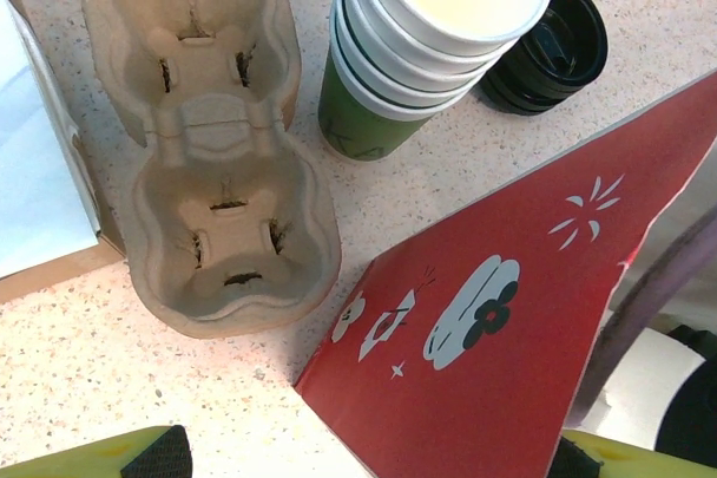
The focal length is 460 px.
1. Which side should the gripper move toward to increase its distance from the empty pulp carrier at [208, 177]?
right
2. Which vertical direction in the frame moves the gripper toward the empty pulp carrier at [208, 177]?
up
